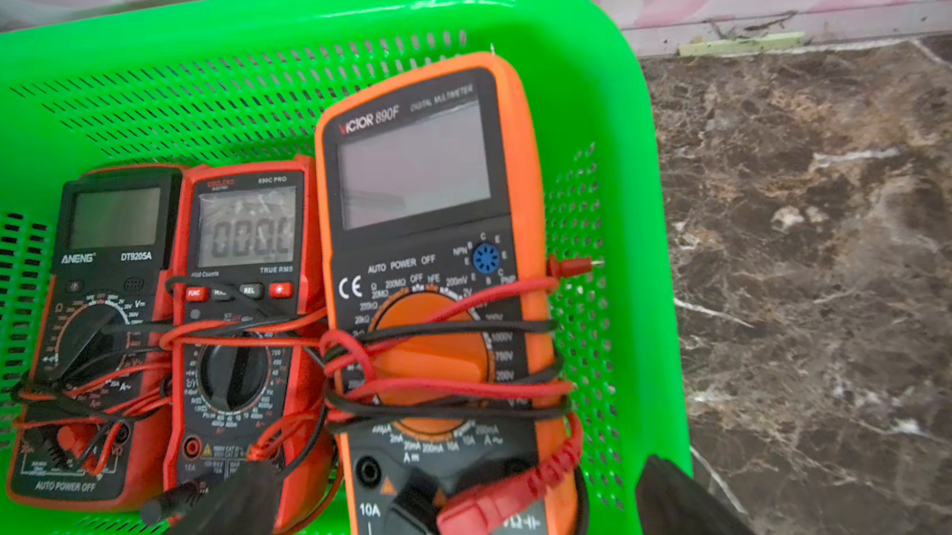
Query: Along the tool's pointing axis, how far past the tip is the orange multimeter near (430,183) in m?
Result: 0.065 m
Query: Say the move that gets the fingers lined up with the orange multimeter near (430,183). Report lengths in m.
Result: Left 0.009 m, up 0.052 m
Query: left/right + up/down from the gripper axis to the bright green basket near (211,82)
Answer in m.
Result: Left 0.127 m, up 0.076 m
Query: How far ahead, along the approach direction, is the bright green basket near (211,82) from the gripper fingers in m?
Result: 0.154 m
